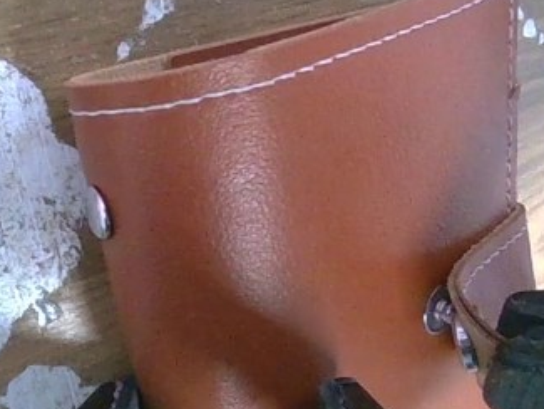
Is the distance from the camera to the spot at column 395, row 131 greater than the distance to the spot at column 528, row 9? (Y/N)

N

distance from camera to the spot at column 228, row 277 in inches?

approximately 3.2 inches

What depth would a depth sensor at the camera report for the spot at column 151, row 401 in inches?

approximately 3.6 inches

